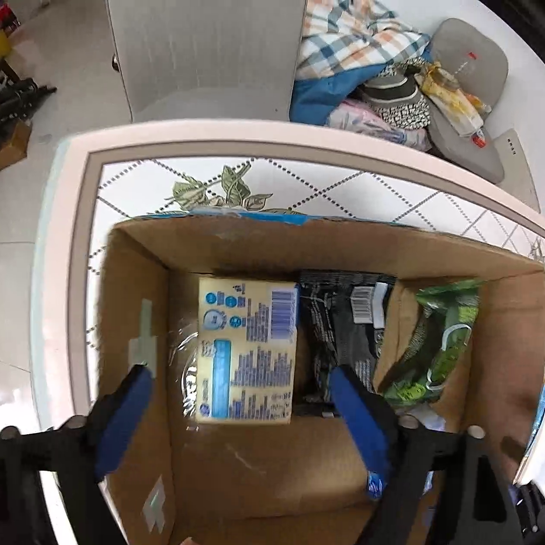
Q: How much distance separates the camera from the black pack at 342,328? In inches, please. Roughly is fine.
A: I'd estimate 7in.
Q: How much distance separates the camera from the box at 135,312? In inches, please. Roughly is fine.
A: I'd estimate 5in.
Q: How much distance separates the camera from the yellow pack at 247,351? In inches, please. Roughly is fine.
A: I'd estimate 6in.
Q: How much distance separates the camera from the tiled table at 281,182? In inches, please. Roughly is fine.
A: I'd estimate 8in.
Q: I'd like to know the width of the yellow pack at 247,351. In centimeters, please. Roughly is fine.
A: Around 6cm, I'd say.
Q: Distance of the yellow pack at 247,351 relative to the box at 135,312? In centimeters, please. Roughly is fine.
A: They're about 7cm apart.
